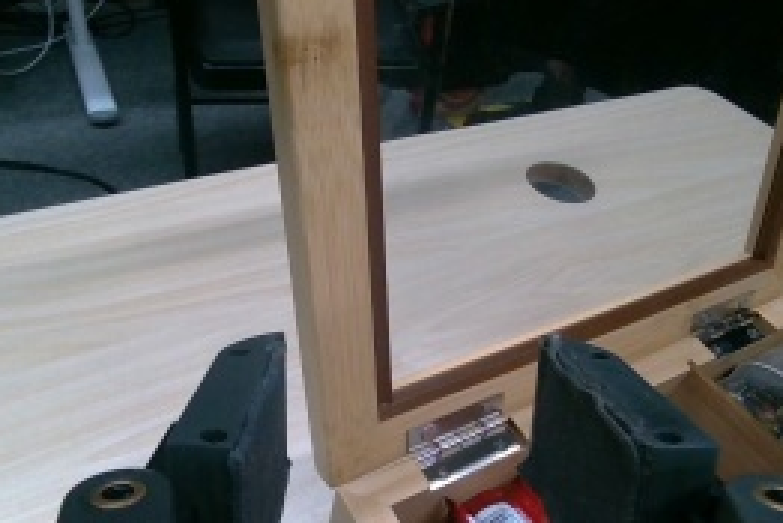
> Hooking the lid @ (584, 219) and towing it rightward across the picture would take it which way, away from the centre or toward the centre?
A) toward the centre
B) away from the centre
B)
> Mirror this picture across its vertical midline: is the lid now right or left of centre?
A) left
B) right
A)
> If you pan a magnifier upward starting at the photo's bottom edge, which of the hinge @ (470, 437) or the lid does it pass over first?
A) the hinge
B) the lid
A)
